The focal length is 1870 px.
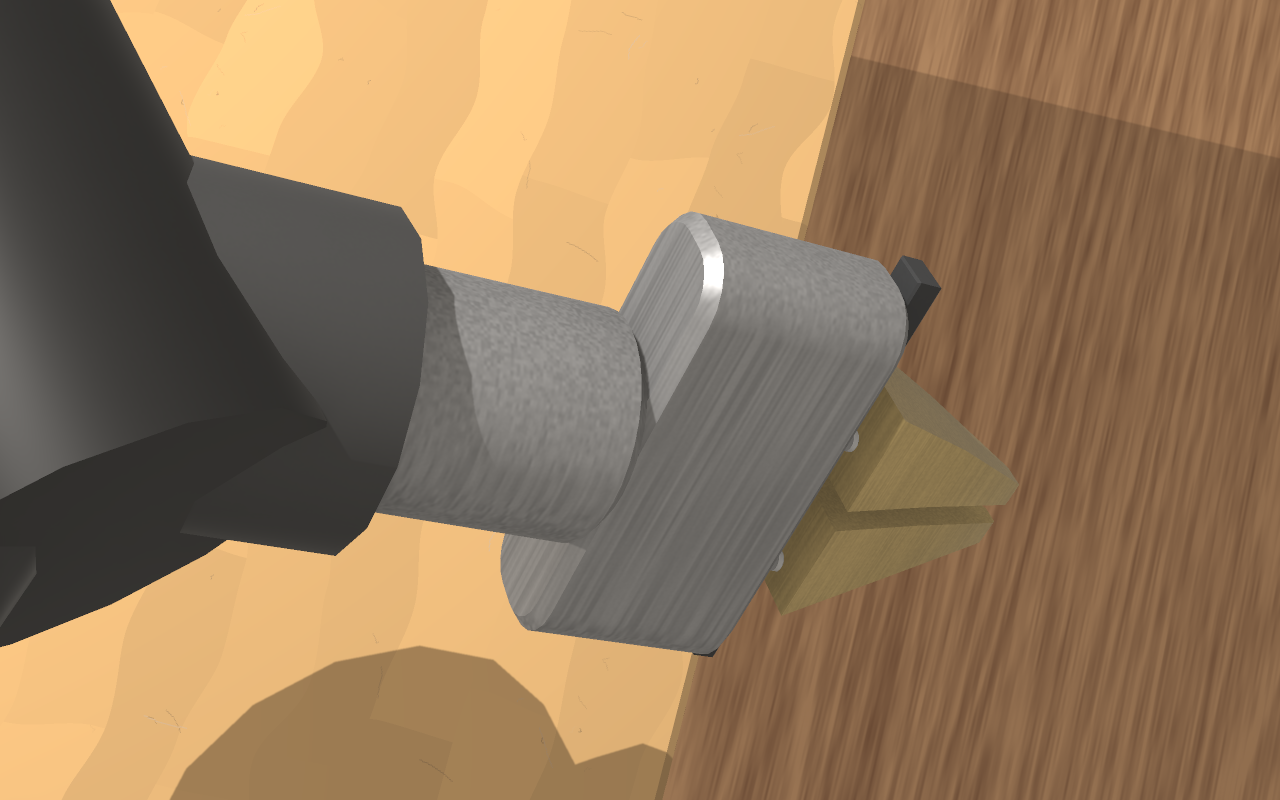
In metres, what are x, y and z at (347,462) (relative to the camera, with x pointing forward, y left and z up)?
(0.325, 0.051, -0.011)

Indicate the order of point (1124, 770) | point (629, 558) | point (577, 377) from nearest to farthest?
point (577, 377), point (629, 558), point (1124, 770)

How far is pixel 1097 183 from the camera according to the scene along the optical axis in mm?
1470

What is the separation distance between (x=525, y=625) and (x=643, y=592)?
0.086ft

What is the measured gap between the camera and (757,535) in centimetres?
39.1

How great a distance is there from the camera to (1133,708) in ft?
4.51

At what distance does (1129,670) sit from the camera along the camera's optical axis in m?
1.38

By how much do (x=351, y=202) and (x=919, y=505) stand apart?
0.14m

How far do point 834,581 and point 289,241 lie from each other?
5.92 inches

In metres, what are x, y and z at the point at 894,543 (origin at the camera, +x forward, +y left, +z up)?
(0.412, -0.056, -0.032)

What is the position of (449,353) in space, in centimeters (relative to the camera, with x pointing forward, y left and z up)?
(34.0, 3.5, 0.8)

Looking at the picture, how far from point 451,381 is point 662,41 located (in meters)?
0.24

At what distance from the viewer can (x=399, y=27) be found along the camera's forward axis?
0.55 metres

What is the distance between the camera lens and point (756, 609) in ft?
4.57

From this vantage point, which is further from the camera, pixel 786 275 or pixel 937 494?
pixel 937 494

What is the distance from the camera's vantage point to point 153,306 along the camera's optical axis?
291mm

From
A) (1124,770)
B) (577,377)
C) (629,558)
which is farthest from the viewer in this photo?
(1124,770)

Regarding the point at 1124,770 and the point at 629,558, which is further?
the point at 1124,770

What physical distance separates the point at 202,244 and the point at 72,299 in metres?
0.03

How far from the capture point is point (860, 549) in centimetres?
40.6

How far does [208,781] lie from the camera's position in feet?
1.64

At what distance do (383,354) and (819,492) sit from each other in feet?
0.39

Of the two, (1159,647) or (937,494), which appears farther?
(1159,647)
